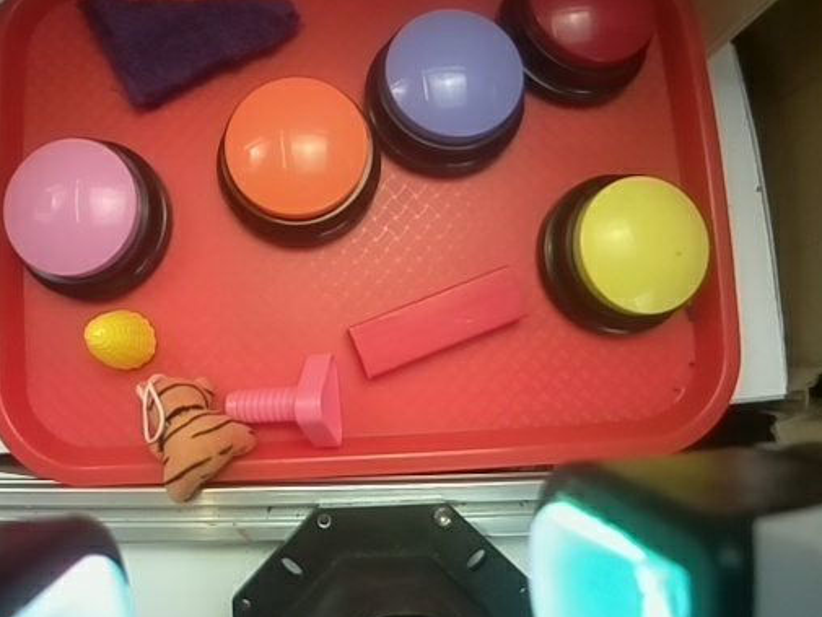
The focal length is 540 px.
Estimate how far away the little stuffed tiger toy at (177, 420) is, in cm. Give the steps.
Real size ≈ 5.9 cm
Edge pixels: (147, 382), (218, 473)
Apparent size = √((218 - 147)² + (473 - 382)²) = 115 px
Distance from the camera = focal length × real size / apparent size = 540 × 5.9 / 115 = 27.7 cm
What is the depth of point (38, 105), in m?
0.301
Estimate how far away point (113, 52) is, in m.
0.297
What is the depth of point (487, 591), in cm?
25.9
